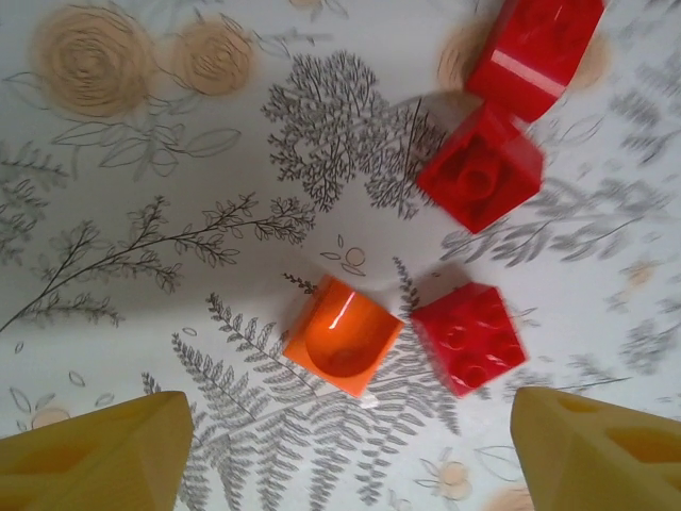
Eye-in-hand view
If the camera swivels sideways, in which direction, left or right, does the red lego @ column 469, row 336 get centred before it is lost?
right

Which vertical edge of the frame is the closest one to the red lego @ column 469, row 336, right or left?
right

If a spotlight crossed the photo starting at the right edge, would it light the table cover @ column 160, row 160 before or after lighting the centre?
after

